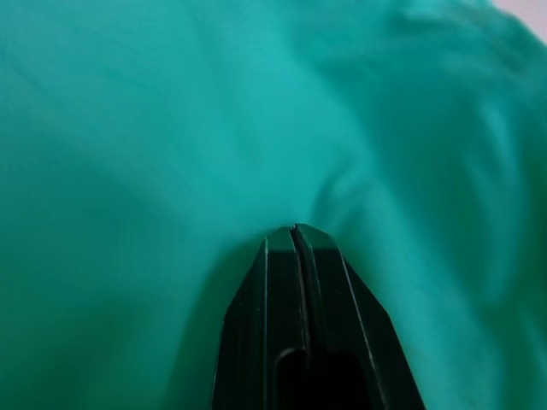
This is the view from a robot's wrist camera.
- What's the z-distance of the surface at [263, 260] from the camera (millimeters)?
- approx. 74 mm
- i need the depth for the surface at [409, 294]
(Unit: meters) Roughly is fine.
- approx. 0.09 m
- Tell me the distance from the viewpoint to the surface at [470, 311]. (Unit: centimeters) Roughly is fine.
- approx. 9 cm
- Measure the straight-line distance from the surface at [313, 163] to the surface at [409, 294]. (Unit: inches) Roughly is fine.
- approx. 2 in
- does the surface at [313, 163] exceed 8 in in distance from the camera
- no
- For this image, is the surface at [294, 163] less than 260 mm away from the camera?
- yes
